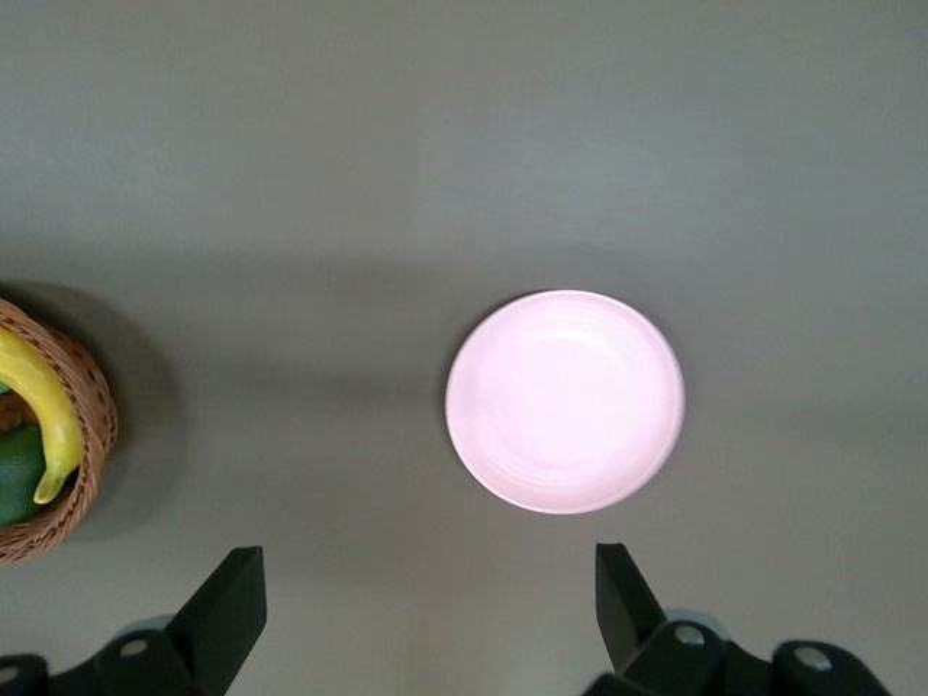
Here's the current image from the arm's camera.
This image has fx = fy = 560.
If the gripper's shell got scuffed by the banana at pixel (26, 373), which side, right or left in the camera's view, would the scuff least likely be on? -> Right.
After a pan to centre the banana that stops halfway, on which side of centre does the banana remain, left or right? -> Left.
